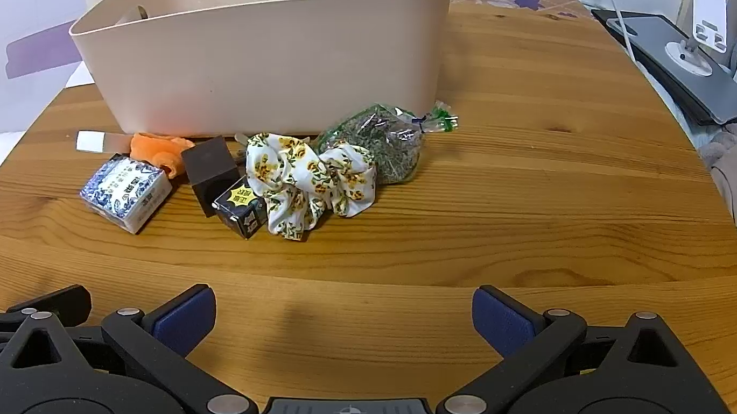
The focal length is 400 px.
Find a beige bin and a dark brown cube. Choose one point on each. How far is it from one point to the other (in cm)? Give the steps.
Beige bin: pixel (285, 35), depth ≈ 23.0 cm
Dark brown cube: pixel (210, 166), depth ≈ 25.2 cm
Difference in the image plane ≈ 9.4 cm
Depth difference = 25.2 - 23.0 = 2.2 cm
Straight-line distance = sqrt(difference in the image plane^2 + depth difference^2) = sqrt(9.4^2 + 2.2^2) = 9.7 cm
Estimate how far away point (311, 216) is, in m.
0.24
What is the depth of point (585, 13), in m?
0.49
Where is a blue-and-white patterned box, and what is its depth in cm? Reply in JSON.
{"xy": [126, 190], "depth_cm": 25.3}
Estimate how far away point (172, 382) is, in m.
0.06
